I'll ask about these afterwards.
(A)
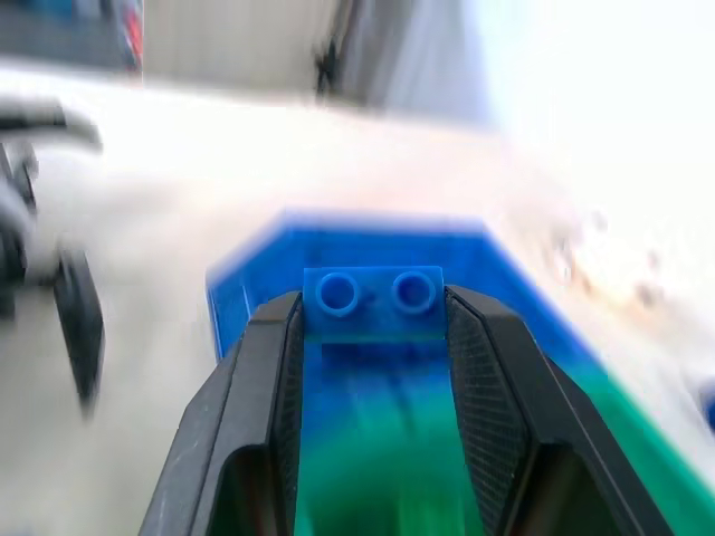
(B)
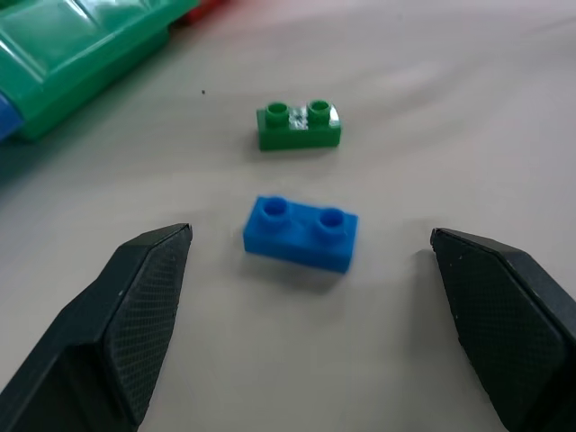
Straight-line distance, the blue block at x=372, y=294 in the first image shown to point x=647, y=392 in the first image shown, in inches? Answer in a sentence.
The distance is about 14.2 inches.
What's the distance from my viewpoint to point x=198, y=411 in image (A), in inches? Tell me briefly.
Estimated at 2.5 inches.
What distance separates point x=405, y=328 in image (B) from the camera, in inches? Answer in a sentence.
The camera is 3.7 inches from point x=405, y=328 in image (B).
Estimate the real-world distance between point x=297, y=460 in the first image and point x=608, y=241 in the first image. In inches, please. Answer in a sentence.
The distance is about 18.6 inches.
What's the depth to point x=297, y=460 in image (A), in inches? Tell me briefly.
Looks like 3.0 inches.
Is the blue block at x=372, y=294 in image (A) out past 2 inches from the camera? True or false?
true
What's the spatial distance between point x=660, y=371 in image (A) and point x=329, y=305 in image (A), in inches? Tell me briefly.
roughly 15.7 inches
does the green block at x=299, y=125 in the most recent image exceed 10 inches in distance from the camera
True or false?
false
